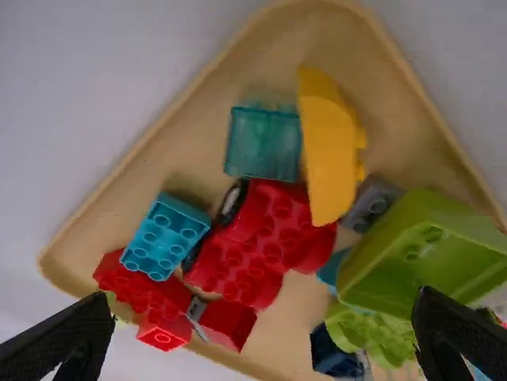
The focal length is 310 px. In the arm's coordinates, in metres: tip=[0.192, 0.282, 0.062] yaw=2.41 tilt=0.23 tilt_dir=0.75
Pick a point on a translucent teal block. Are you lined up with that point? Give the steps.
Translucent teal block: pixel (263, 144)
Where the gripper would land: (264, 179)
Error right in the picture ≈ 0.000 m
Error up in the picture ≈ 0.017 m
Picture right, in the arm's axes = (cos(yaw), sin(yaw)) = (cos(2.41), sin(2.41)) = (-0.744, 0.668)
Picture up, in the arm's axes = (-sin(yaw), cos(yaw)) = (-0.668, -0.744)
Move = error right × picture right + error up × picture up = 0.000 × (-0.744, 0.668) + 0.017 × (-0.668, -0.744) = (-0.011, -0.013) m
Goal = tip + move = (0.192, 0.282) + (-0.011, -0.013) = (0.181, 0.269) m
Distance to move = √((-0.011)² + (-0.013)²) = 0.017 m
Lined up (within 0.02 m)? 0.017 < 0.02, so yes
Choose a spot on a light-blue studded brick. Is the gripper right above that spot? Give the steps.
Light-blue studded brick: pixel (165, 236)
Where the gripper would land: (264, 179)
Error right in the picture ≈ -0.056 m
Error up in the picture ≈ -0.045 m
Picture right, in the arm's axes = (cos(yaw), sin(yaw)) = (cos(2.41), sin(2.41)) = (-0.744, 0.668)
Picture up, in the arm's axes = (-sin(yaw), cos(yaw)) = (-0.668, -0.744)
Move = error right × picture right + error up × picture up = -0.056 × (-0.744, 0.668) + (-0.045) × (-0.668, -0.744) = (0.072, -0.004) m
Goal = tip + move = (0.192, 0.282) + (0.072, -0.004) = (0.264, 0.278) m
Distance to move = √(0.072² + (-0.004)²) = 0.072 m
Lined up (within 0.02 m)? 0.072 ≥ 0.02, so no
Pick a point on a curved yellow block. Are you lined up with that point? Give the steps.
Curved yellow block: pixel (326, 152)
Where the gripper would land: (264, 179)
Error right in the picture ≈ 0.026 m
Error up in the picture ≈ 0.021 m
Picture right, in the arm's axes = (cos(yaw), sin(yaw)) = (cos(2.41), sin(2.41)) = (-0.744, 0.668)
Picture up, in the arm's axes = (-sin(yaw), cos(yaw)) = (-0.668, -0.744)
Move = error right × picture right + error up × picture up = 0.026 × (-0.744, 0.668) + 0.021 × (-0.668, -0.744) = (-0.033, 0.002) m
Goal = tip + move = (0.192, 0.282) + (-0.033, 0.002) = (0.159, 0.284) m
Distance to move = √((-0.033)² + 0.002²) = 0.033 m
Lined up (within 0.02 m)? 0.033 ≥ 0.02, so no
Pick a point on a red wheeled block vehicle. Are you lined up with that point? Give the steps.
Red wheeled block vehicle: pixel (261, 237)
Where the gripper would land: (264, 179)
Error right in the picture ≈ -0.001 m
Error up in the picture ≈ -0.037 m
Picture right, in the arm's axes = (cos(yaw), sin(yaw)) = (cos(2.41), sin(2.41)) = (-0.744, 0.668)
Picture up, in the arm's axes = (-sin(yaw), cos(yaw)) = (-0.668, -0.744)
Move = error right × picture right + error up × picture up = -0.001 × (-0.744, 0.668) + (-0.037) × (-0.668, -0.744) = (0.025, 0.027) m
Goal = tip + move = (0.192, 0.282) + (0.025, 0.027) = (0.217, 0.309) m
Distance to move = √(0.025² + 0.027²) = 0.037 m
Lined up (within 0.02 m)? 0.037 ≥ 0.02, so no
